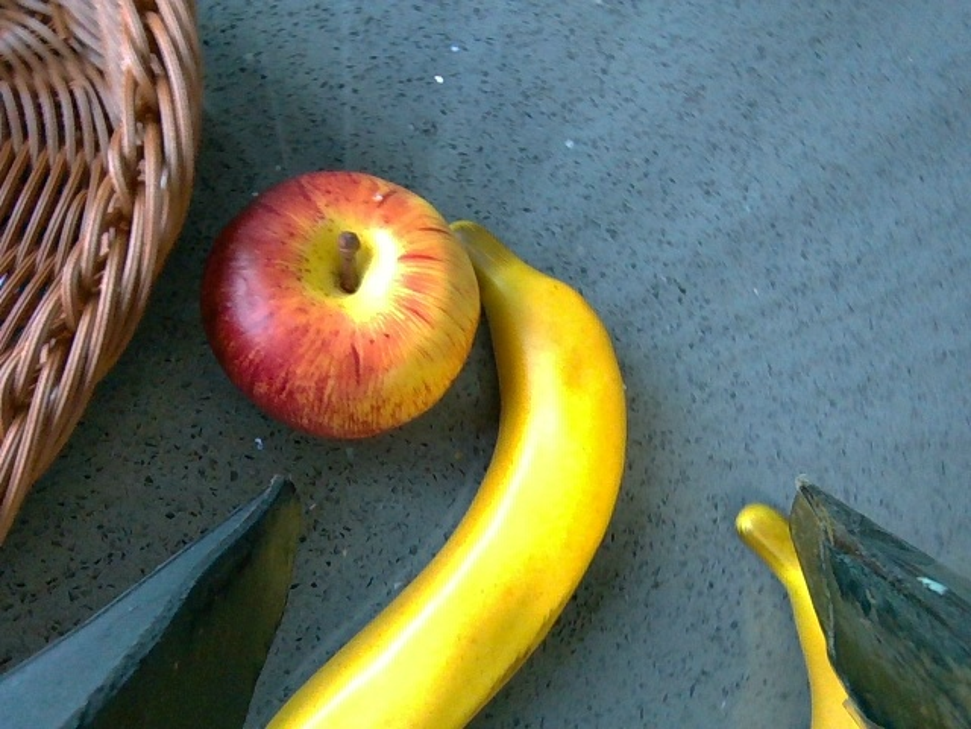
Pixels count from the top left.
(1) A point further along the ray from the red apple past the glossy yellow banana lies on which side of the glossy yellow banana, right or left?
Solution: right
(2) Rotate this image 180 degrees: would the glossy yellow banana then appear higher than the red apple?
Solution: yes
(3) If a robot told to pick up whichever of the red apple or the glossy yellow banana is on the right grabbed the wrong one, which did it grab?
Solution: the red apple
